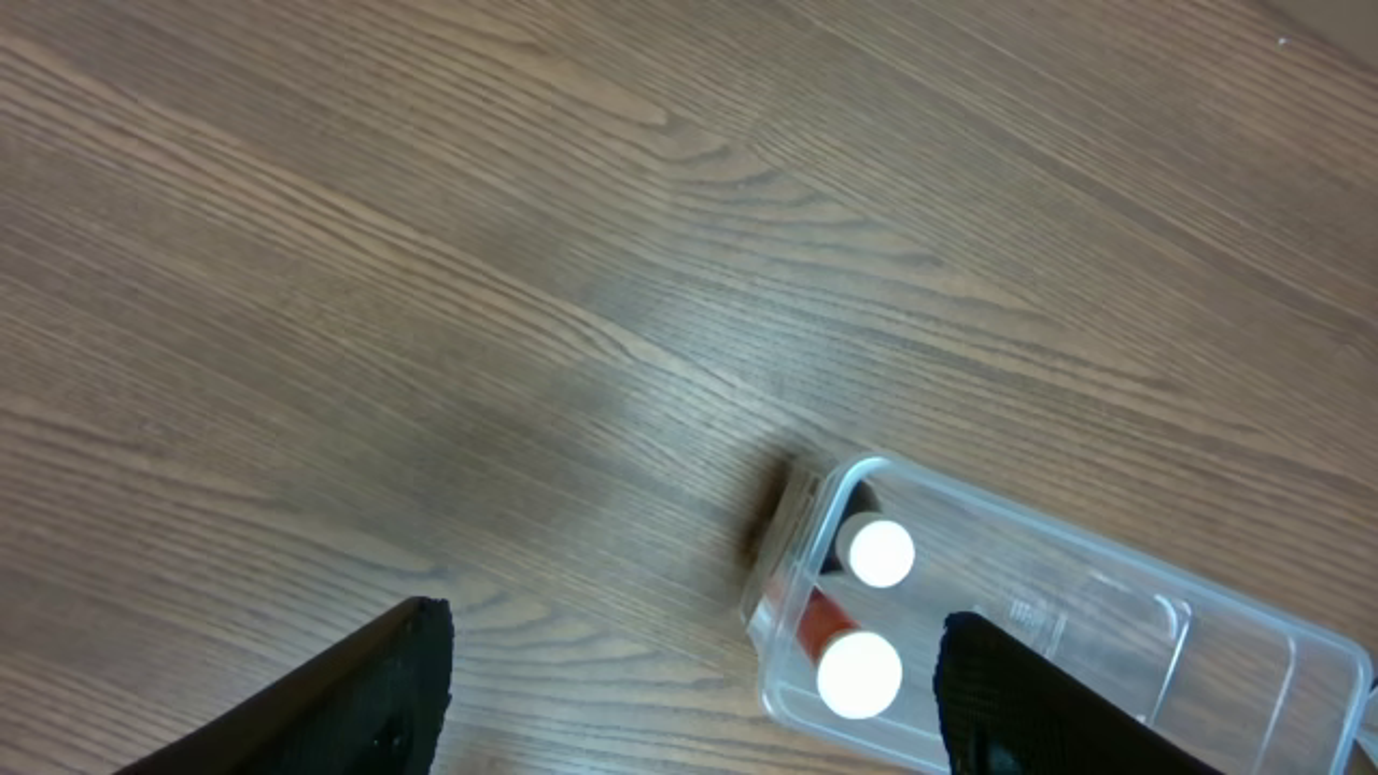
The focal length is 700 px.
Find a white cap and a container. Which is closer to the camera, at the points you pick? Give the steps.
White cap: at (858, 664), depth ~ 27.8 cm
Container: at (1245, 681), depth ~ 47.2 cm
Compare the depths: 27.8 < 47.2
Answer: white cap
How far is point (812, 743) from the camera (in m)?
0.424
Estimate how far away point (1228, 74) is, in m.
0.457
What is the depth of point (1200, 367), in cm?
46.0
